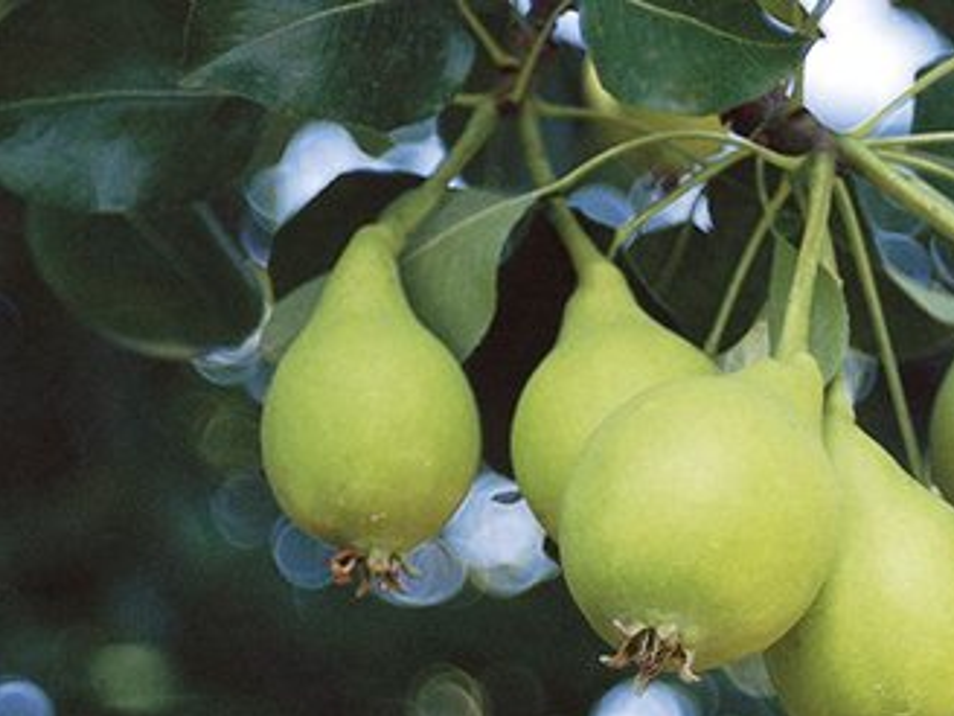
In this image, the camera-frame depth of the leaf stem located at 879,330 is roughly 68.2 centimetres.
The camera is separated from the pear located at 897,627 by 56.5 centimetres.
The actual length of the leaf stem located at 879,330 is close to 6.4 centimetres.
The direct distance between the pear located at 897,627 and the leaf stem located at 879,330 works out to 12.9 centimetres.
